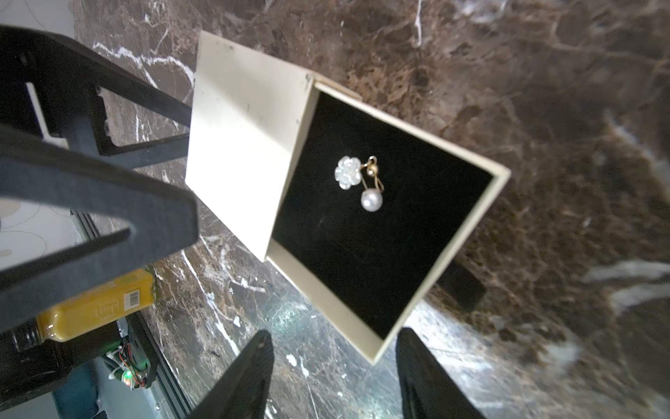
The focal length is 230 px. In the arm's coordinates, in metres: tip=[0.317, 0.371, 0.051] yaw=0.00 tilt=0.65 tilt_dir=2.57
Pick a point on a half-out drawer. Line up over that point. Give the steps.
Half-out drawer: pixel (482, 203)
Going straight down, the gripper lands at: (372, 302)
Error right in the image ≈ 0.046 m
Error up in the image ≈ 0.055 m
Image right, in the arm's axes = (cos(yaw), sin(yaw)) = (cos(0.00), sin(0.00)) = (1.000, 0.000)
Image up, in the arm's axes = (-sin(yaw), cos(yaw)) = (0.000, 1.000)
Move = error right * image right + error up * image up = 0.046 * (1.000, 0.000) + 0.055 * (0.000, 1.000) = (0.046, 0.055) m
Target = tip + move = (0.317, 0.371) + (0.046, 0.055) = (0.363, 0.426) m
Length of the move = sqrt(0.046^2 + 0.055^2) = 0.072 m
Lined up already (within 0.02 m)? 0.072 >= 0.02, so no
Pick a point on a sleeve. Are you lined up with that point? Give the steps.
Sleeve: pixel (239, 138)
Going straight down, the gripper lands at: (372, 302)
Error right in the image ≈ -0.050 m
Error up in the image ≈ 0.078 m
Image right, in the arm's axes = (cos(yaw), sin(yaw)) = (cos(0.00), sin(0.00)) = (1.000, 0.000)
Image up, in the arm's axes = (-sin(yaw), cos(yaw)) = (0.000, 1.000)
Move = error right * image right + error up * image up = -0.050 * (1.000, 0.000) + 0.078 * (0.000, 1.000) = (-0.050, 0.078) m
Target = tip + move = (0.317, 0.371) + (-0.050, 0.078) = (0.267, 0.449) m
Length of the move = sqrt((-0.050)^2 + 0.078^2) = 0.093 m
Lined up (within 0.02 m)? 0.093 >= 0.02, so no
